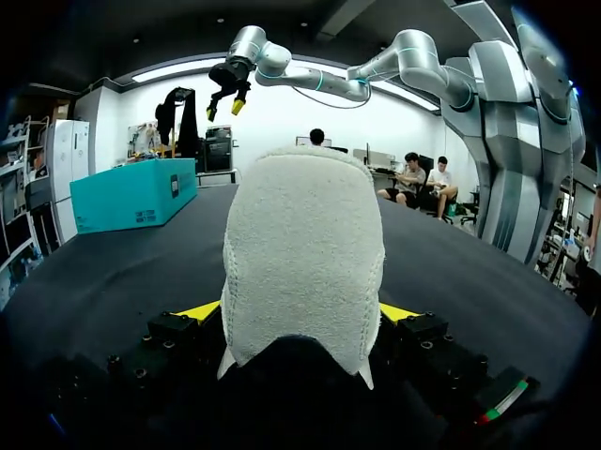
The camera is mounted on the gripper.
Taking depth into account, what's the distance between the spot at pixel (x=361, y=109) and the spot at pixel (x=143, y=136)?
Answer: The estimated distance from the spot at pixel (x=143, y=136) to the spot at pixel (x=361, y=109) is 3.90 metres.
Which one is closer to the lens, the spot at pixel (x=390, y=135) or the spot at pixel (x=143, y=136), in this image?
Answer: In the comparison between the spot at pixel (x=390, y=135) and the spot at pixel (x=143, y=136), the closer to the camera is the spot at pixel (x=143, y=136).
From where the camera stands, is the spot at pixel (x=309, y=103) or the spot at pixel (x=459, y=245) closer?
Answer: Between the spot at pixel (x=309, y=103) and the spot at pixel (x=459, y=245), the one more in the foreground is the spot at pixel (x=459, y=245).
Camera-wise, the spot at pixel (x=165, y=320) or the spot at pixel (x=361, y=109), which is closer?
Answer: The nearer to the camera, of the spot at pixel (x=165, y=320) and the spot at pixel (x=361, y=109), is the spot at pixel (x=165, y=320).
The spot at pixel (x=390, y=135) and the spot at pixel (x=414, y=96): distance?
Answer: The spot at pixel (x=390, y=135) and the spot at pixel (x=414, y=96) are 1.12 metres apart.
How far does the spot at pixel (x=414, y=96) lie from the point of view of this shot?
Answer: In this image, the depth of the spot at pixel (x=414, y=96) is roughly 2.86 metres.
